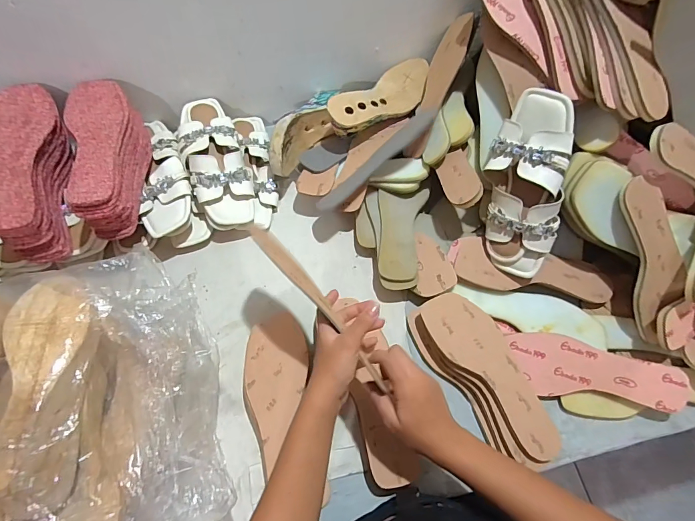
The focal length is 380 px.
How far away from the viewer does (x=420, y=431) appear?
38.3 centimetres

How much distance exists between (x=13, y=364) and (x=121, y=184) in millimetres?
272

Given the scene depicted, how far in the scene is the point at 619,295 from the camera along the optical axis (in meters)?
0.561

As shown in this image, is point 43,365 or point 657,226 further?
point 657,226

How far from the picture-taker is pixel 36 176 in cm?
54.1

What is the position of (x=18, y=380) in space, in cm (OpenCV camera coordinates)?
(-29.9, 10.9, 34.1)

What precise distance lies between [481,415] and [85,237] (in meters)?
0.647

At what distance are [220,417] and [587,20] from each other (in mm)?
706

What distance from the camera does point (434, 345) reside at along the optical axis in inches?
20.92

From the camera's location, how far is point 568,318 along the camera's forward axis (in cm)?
56.4

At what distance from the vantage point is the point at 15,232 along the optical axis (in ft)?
1.613

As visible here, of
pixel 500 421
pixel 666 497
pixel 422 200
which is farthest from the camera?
pixel 666 497

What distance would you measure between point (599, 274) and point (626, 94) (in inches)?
10.32

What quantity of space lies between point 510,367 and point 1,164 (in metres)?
0.748

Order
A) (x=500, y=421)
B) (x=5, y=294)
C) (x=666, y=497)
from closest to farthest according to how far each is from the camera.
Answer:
(x=5, y=294)
(x=500, y=421)
(x=666, y=497)

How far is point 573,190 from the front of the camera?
0.506 m

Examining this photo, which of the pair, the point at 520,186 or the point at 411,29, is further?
the point at 411,29

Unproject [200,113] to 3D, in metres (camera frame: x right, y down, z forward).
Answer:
(-0.260, -0.260, 0.661)

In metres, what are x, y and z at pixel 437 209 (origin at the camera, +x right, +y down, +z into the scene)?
(0.153, -0.087, 0.639)

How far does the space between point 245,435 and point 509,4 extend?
27.53 inches

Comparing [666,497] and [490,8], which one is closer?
[490,8]

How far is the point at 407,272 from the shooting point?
56.4 centimetres

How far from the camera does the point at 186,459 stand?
38.0cm
